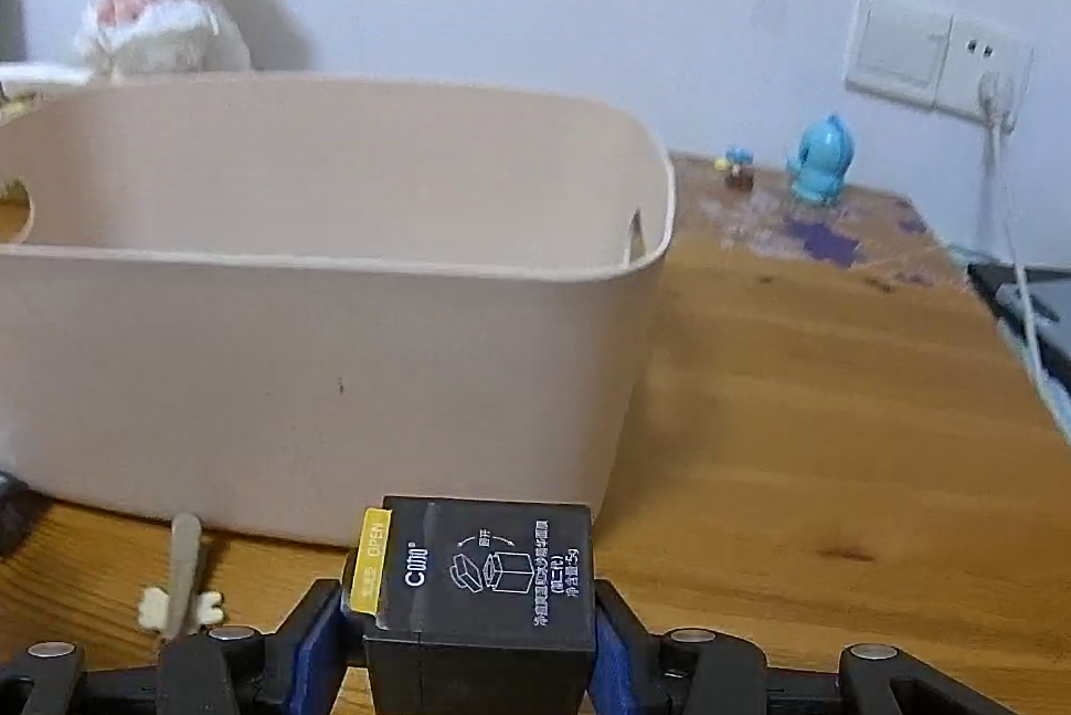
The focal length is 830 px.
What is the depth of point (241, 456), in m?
0.248
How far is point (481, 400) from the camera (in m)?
0.225
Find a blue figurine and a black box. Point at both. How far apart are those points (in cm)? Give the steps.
Blue figurine: at (823, 155), depth: about 57.3 cm
Black box: at (473, 599), depth: about 12.2 cm
Offset in the image plane: about 35.3 cm
Depth offset = 57.3 - 12.2 = 45.1 cm
Straight-line distance = sqrt(offset in the image plane^2 + depth offset^2) = sqrt(35.3^2 + 45.1^2) = 57.3 cm
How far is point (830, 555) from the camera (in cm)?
29.0
